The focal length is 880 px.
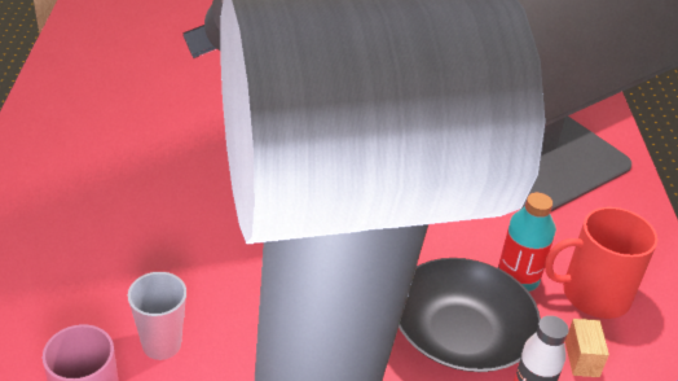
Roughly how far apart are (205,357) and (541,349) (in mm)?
380

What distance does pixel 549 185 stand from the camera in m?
1.29

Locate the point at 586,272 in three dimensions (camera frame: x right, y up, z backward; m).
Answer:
(0.300, -0.099, -1.093)

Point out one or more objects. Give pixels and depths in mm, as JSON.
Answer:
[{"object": "bottle", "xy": [540, 368], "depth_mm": 941}, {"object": "bowl", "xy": [469, 315], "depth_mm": 1103}, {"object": "cup", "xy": [158, 298], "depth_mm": 1022}]

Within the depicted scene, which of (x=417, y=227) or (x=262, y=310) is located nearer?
(x=417, y=227)

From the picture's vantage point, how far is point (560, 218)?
125.7 centimetres

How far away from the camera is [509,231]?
1110 mm

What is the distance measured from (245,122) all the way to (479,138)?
86mm

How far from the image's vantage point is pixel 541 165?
132.7cm

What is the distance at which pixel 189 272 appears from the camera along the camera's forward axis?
3.695 ft

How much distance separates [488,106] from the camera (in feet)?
1.05

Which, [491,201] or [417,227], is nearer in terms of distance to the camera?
[491,201]

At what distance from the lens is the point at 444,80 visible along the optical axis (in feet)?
1.04

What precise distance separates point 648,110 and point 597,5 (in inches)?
66.37

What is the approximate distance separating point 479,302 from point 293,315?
724 millimetres

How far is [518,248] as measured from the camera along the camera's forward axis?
3.616 ft

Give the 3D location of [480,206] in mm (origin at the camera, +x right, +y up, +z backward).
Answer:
(55, -6, -348)
